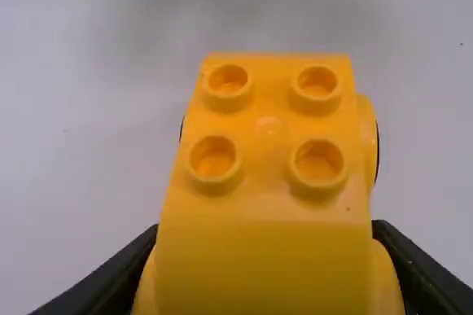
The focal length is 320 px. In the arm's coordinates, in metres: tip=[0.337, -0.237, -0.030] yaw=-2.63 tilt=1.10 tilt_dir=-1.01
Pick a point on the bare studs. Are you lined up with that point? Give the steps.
Bare studs: at (318, 164)
Spot straight below the gripper: (269, 239)
Error right in the image: about 0.014 m
Error up in the image: about 0.006 m
Image right, in the arm's axes = (cos(yaw), sin(yaw)) = (cos(-2.63), sin(-2.63)) = (-0.872, -0.490)
Image up, in the arm's axes = (-sin(yaw), cos(yaw)) = (0.490, -0.872)
Move = error right * image right + error up * image up = 0.014 * (-0.872, -0.490) + 0.006 * (0.490, -0.872) = (-0.009, -0.012) m
Goal = tip + move = (0.337, -0.237) + (-0.009, -0.012) = (0.328, -0.249) m
Distance to move = sqrt((-0.009)^2 + (-0.012)^2) = 0.015 m
Lined up (within 0.02 m)? 0.015 < 0.02, so yes
